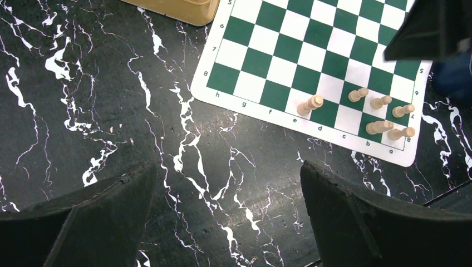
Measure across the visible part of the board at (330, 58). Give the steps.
Real size ≈ 33.2 cm
Edge pixels: (213, 21), (424, 88)
Size in the image = √((424 - 213)² + (88 - 21)²) = 221 px
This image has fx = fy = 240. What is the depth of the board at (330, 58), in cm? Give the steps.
Depth = focal length × real size / size in the image = 240 × 33.2 / 221 = 36.1 cm
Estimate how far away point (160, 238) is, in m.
0.288
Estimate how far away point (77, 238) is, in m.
0.073
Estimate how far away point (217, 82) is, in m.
0.322
